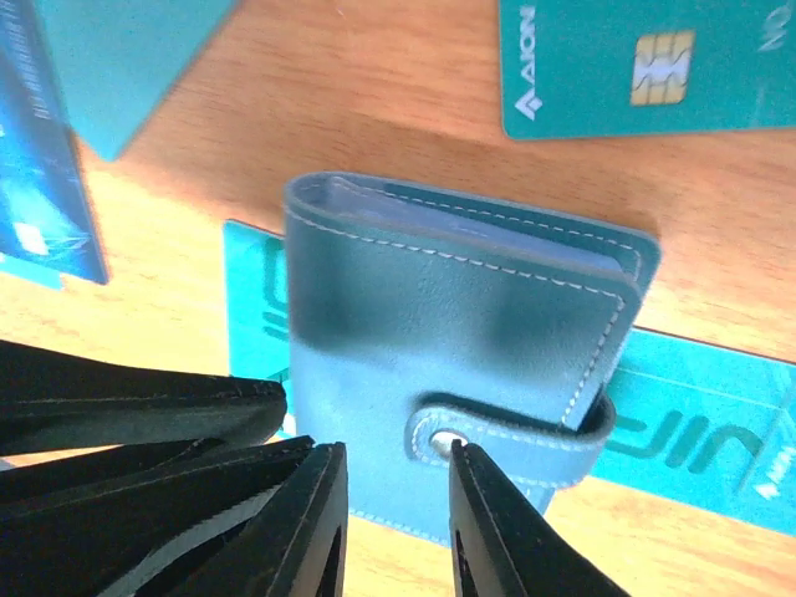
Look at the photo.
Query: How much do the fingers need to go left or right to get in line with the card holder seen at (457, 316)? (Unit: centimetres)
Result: It comes to 1.2 cm right.
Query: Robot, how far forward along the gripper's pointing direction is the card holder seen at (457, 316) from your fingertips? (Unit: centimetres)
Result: Close to 1.7 cm.
